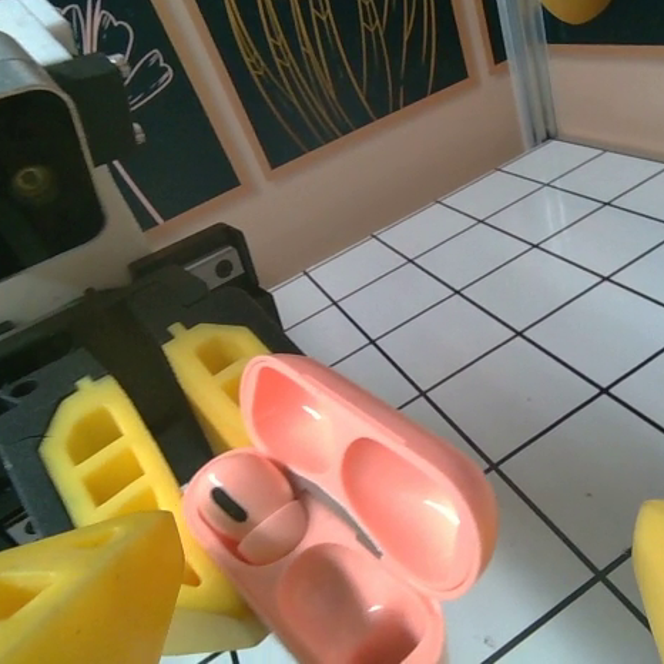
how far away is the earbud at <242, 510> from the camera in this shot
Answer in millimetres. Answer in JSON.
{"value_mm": 102}
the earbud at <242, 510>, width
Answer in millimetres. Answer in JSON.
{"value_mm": 15}
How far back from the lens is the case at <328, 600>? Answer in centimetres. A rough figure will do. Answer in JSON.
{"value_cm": 10}
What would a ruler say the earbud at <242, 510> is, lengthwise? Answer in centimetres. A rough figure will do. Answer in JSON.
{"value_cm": 2}
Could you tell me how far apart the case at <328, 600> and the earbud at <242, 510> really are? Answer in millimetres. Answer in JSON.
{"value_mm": 22}
